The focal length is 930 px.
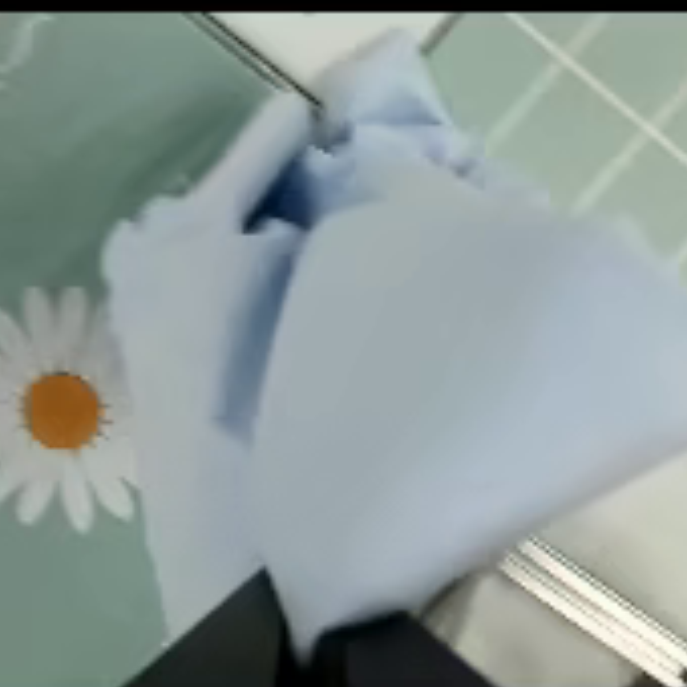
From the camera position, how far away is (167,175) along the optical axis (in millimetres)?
441

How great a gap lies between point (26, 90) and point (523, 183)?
239mm

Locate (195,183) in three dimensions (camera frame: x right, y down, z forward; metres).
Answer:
(-0.070, -0.075, 0.440)

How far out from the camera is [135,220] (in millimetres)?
443

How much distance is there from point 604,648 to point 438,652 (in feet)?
1.217

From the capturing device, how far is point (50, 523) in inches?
18.03

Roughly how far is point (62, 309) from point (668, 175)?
29.3 cm

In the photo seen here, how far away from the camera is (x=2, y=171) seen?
444 mm

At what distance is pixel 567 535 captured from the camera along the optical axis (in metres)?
0.469

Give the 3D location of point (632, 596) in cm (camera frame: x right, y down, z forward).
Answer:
(14.7, 12.9, 47.3)

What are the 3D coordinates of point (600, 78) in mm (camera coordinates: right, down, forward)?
(117, -121, 440)

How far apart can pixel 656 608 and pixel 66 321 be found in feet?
1.082

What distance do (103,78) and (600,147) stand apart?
0.234m

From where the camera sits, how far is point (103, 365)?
0.449m

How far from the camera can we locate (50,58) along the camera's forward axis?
43.9 cm

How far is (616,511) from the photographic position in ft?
1.533

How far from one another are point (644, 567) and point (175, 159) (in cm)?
30.8

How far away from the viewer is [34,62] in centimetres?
44.0
